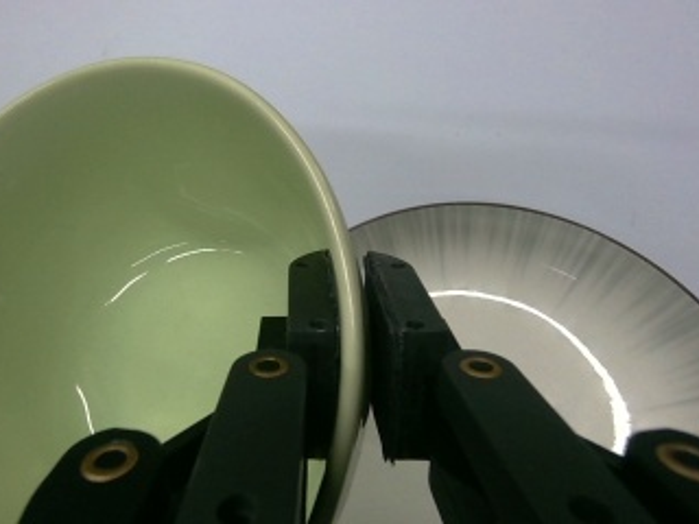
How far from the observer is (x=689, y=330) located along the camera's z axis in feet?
0.544

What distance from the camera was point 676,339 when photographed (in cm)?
16.9

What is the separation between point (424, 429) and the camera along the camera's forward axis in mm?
76

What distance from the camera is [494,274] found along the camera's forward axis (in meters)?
0.196

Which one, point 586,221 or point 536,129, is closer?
point 586,221

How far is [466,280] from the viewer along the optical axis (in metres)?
0.199

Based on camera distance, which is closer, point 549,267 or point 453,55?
point 549,267

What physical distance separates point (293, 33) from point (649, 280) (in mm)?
247

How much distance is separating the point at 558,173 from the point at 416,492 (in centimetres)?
15.1

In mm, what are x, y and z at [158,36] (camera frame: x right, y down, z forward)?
(-140, -166, 335)

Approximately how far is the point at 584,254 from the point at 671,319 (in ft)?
0.112

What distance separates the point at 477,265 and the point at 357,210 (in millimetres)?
67

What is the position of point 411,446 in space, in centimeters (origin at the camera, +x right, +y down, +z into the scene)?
(1.0, 2.9, 7.6)

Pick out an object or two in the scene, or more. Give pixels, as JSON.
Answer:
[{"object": "pale green bowl", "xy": [108, 284]}]

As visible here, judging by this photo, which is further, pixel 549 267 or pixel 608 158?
pixel 608 158

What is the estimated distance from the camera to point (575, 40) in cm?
25.7

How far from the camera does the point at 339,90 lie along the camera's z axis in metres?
0.275

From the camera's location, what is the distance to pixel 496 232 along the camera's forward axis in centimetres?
19.2
